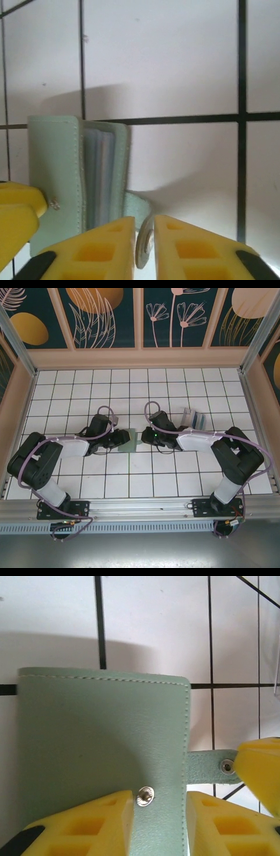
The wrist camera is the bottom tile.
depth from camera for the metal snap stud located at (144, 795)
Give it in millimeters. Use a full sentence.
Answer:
Measured from the camera, the metal snap stud located at (144, 795) is 98 mm away.
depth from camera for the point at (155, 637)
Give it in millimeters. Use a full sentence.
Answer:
Measured from the camera, the point at (155, 637) is 136 mm away.
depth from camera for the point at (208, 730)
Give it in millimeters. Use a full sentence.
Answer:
Measured from the camera, the point at (208, 730) is 178 mm away.
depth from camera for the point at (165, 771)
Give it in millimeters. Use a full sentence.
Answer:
Measured from the camera, the point at (165, 771) is 102 mm away.
